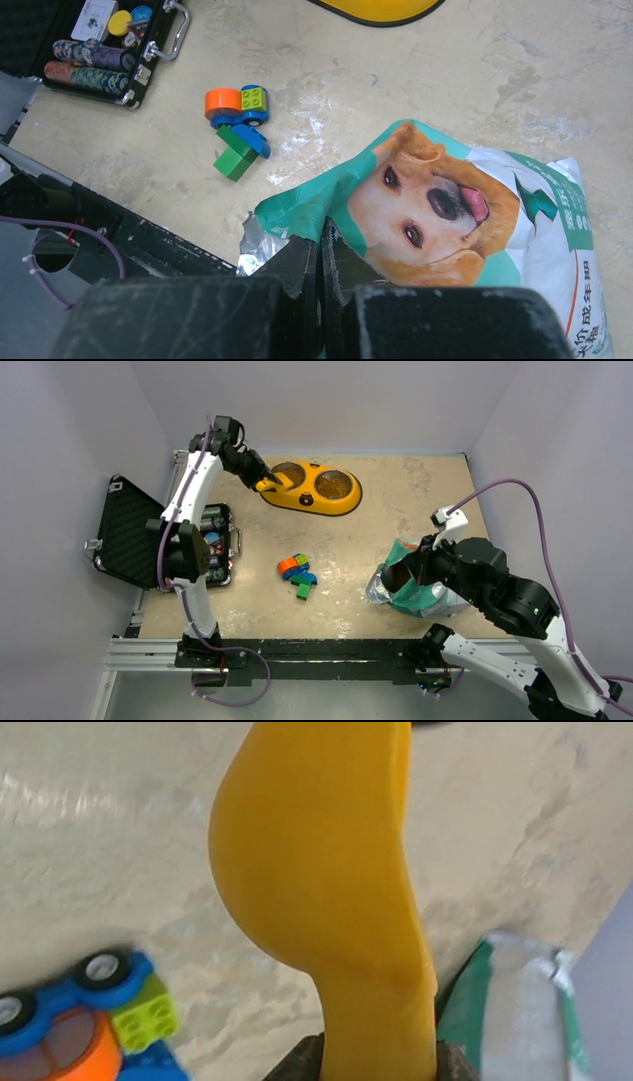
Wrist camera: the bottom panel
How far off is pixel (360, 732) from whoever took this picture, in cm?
The camera is 12.1 centimeters from pixel (360, 732).

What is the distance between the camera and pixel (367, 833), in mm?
Approximately 116 millimeters.

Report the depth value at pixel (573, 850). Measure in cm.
Around 61.6 centimeters.

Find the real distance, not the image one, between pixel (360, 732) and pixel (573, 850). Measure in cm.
Estimated: 55.5 centimeters.

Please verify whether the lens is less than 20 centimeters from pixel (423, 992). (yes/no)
yes

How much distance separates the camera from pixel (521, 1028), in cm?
53.1 centimeters from the camera.

